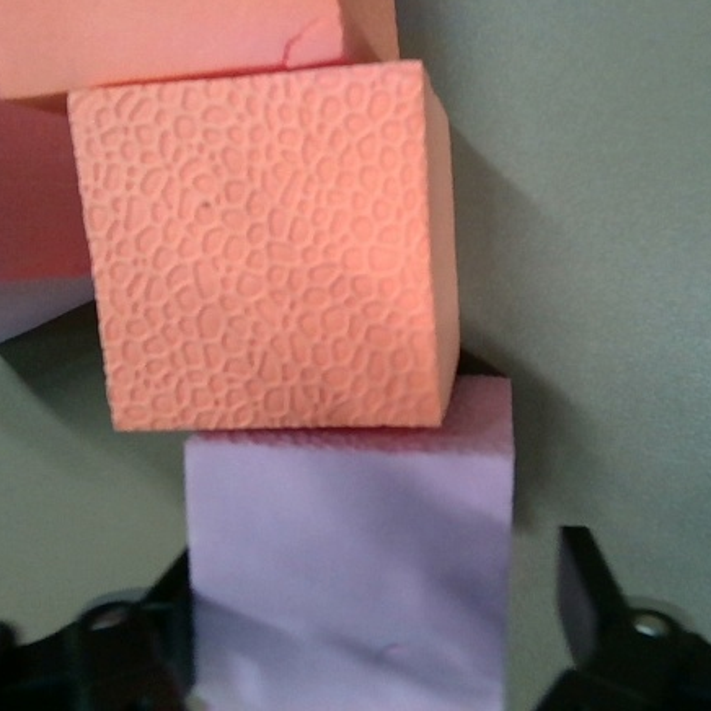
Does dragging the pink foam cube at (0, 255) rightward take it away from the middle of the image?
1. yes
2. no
2
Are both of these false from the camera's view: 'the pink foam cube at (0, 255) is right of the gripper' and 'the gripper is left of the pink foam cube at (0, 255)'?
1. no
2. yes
2
